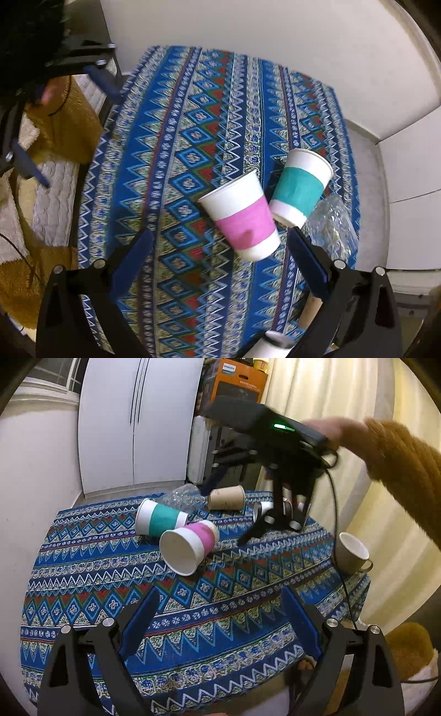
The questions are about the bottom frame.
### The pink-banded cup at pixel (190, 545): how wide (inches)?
2.6

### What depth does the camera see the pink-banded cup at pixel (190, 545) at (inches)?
9.3

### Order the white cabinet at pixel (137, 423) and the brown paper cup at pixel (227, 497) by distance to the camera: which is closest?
brown paper cup

